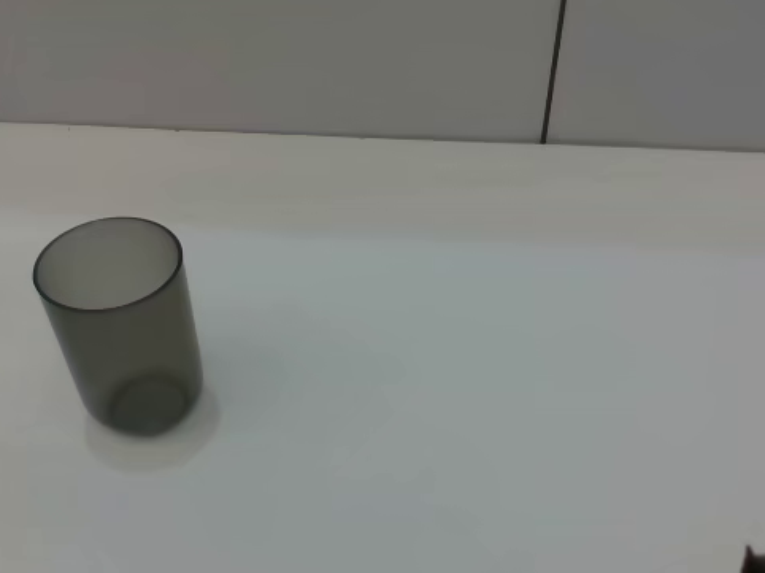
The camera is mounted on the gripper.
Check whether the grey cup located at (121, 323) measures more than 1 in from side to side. Yep.
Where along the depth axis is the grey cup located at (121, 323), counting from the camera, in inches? 16.6 in.
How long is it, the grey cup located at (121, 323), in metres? 0.108 m.
